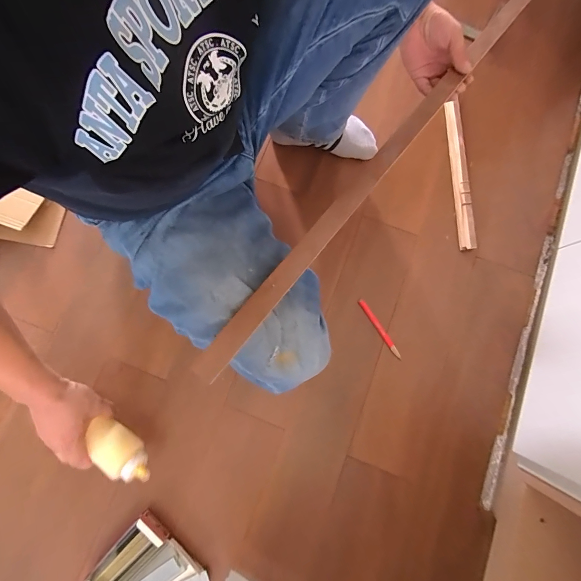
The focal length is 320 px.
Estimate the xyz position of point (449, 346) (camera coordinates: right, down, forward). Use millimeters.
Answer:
(308, 107, 636)

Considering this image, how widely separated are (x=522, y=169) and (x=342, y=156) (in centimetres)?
41.2

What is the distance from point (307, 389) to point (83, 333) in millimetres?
456

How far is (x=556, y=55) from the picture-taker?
2.458 ft

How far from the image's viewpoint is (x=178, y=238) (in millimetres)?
422

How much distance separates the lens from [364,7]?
31.3cm

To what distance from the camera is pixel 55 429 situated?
0.48 metres

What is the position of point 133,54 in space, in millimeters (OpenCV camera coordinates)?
(-120, -180, 234)

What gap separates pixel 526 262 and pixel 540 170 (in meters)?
0.23

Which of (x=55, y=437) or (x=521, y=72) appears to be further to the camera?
(x=521, y=72)

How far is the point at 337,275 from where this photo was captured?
0.66 metres

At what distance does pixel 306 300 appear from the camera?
1.632 feet

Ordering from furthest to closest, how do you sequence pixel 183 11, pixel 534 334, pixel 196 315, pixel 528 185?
pixel 528 185 > pixel 534 334 > pixel 196 315 > pixel 183 11

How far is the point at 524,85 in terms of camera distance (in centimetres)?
75.9

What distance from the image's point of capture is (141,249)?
0.43 meters

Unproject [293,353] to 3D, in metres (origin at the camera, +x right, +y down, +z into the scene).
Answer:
(0.004, 0.088, 0.465)

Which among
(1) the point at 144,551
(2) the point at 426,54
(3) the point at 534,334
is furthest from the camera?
(3) the point at 534,334

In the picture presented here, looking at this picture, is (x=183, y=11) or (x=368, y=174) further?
(x=368, y=174)

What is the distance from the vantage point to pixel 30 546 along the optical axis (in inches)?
22.50

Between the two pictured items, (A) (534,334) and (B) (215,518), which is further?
(A) (534,334)

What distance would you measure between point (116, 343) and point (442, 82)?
746mm

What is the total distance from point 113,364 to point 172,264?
1.070ft

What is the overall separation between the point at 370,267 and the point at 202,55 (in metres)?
0.48
